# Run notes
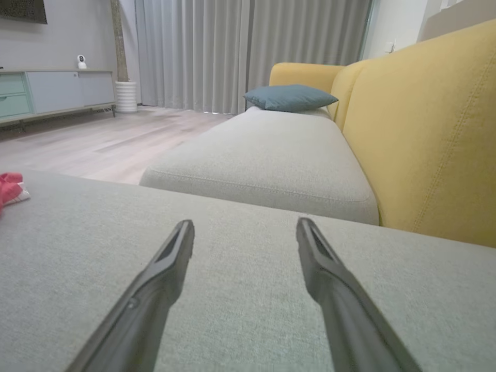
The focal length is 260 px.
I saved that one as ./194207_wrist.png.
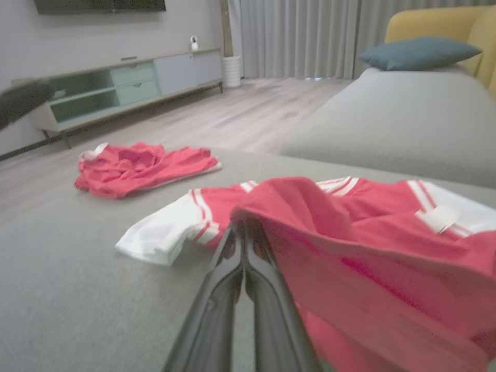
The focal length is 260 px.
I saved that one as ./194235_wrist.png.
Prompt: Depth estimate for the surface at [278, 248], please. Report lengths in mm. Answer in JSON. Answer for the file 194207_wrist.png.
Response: {"result_mm": 266}

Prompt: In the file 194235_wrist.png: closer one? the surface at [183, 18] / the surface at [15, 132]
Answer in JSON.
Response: {"result": "surface at [15, 132]"}

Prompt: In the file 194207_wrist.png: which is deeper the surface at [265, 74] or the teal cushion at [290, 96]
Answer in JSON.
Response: {"result": "surface at [265, 74]"}

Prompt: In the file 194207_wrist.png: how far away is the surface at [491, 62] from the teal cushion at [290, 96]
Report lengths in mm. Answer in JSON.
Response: {"result_mm": 1281}

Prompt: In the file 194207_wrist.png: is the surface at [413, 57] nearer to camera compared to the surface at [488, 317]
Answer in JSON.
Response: {"result": false}

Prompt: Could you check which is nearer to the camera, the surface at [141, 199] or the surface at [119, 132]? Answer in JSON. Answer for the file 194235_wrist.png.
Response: {"result": "surface at [141, 199]"}

